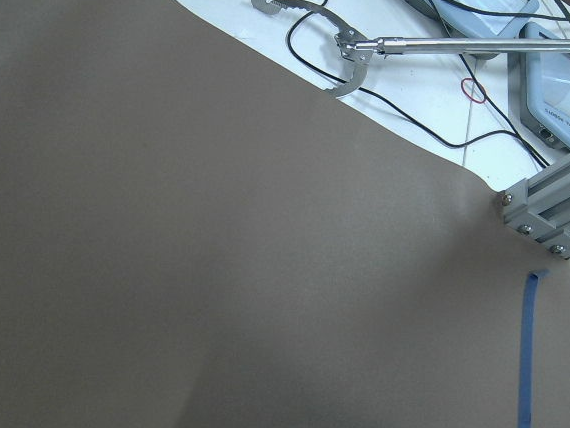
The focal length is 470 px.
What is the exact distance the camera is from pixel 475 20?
636 millimetres

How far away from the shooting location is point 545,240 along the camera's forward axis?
34.8 cm

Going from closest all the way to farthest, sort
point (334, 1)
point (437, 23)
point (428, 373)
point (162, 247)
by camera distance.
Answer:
point (162, 247)
point (428, 373)
point (334, 1)
point (437, 23)

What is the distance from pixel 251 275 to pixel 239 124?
102mm

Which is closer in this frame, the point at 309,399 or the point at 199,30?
the point at 309,399

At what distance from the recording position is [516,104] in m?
0.65

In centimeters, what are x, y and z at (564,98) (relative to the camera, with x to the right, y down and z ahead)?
(39.9, -16.5, 66.2)

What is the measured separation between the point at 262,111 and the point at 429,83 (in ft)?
1.15

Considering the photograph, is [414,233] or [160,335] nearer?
[160,335]

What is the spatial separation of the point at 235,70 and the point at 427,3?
413mm

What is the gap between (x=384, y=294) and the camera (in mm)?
282

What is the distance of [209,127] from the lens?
28.7 centimetres

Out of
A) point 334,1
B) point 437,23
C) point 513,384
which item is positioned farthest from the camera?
point 437,23

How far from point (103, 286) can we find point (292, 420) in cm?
11.2

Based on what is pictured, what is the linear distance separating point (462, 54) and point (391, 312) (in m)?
0.50

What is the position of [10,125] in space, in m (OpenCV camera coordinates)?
(-0.140, -0.045, 0.239)

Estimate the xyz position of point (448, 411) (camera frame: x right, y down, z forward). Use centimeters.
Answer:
(9.3, 11.3, 26.2)

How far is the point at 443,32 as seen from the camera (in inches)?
25.46

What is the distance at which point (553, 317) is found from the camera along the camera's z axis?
330mm

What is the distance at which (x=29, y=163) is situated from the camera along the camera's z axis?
0.767ft

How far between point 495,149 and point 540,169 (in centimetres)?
7.4

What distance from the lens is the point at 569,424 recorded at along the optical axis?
0.958 feet

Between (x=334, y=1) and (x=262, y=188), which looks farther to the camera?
(x=334, y=1)
